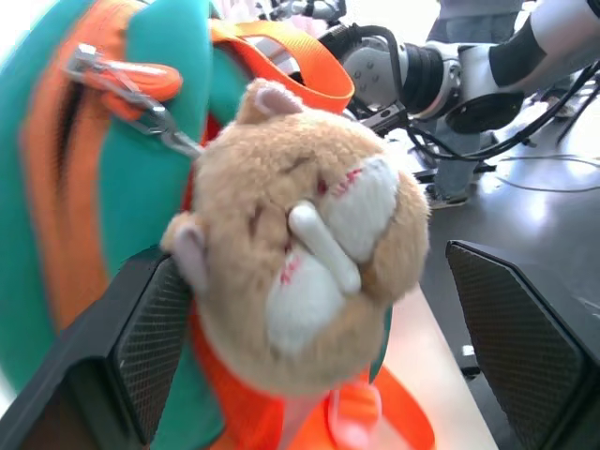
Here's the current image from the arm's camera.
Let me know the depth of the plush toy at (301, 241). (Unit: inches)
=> 3.4 in.
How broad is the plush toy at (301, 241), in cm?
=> 5.6 cm.
